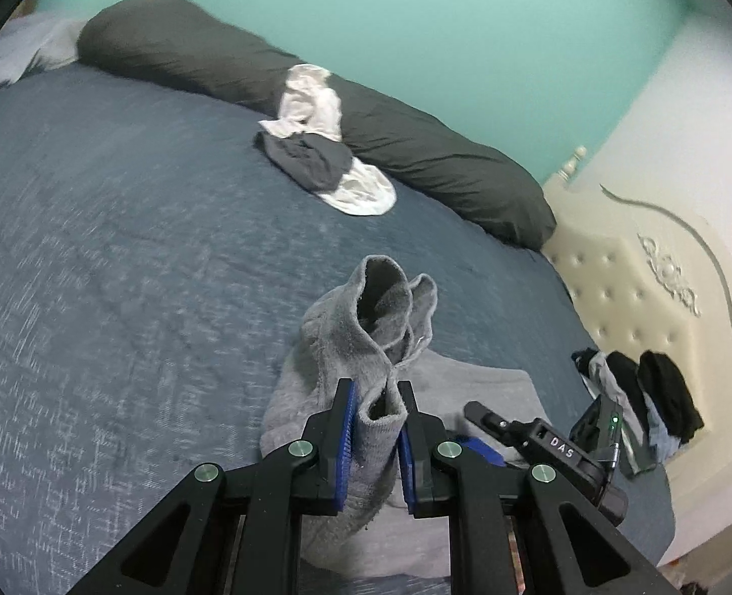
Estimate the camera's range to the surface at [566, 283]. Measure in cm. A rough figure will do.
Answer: around 105 centimetres
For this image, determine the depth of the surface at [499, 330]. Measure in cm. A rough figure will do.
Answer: around 58 centimetres
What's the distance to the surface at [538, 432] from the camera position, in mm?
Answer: around 196 millimetres
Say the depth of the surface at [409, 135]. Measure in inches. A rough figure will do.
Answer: around 33 inches
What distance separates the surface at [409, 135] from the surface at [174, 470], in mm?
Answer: around 934 millimetres
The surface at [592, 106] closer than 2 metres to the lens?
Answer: yes
